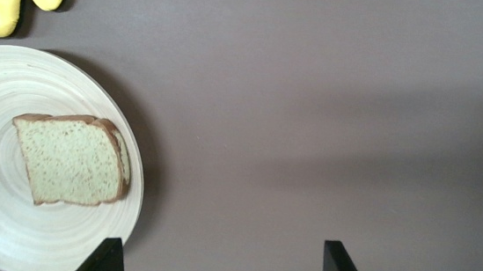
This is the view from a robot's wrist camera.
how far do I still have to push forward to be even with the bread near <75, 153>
The remaining forward travel before the fingers are even with the bread near <75, 153> is 23.6 cm.

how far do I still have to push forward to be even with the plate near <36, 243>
The remaining forward travel before the fingers are even with the plate near <36, 243> is 27.6 cm.

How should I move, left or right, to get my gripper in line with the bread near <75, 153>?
Compared with the jaws, the bread near <75, 153> is off to the left.

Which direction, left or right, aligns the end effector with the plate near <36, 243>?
Relative to the end effector, the plate near <36, 243> falls on the left.

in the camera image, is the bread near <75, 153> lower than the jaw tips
No.

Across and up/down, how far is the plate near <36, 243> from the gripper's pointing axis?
Aligning the claw with the plate near <36, 243> in the gripper's frame takes 27.0 cm to the left and 13.2 cm down.

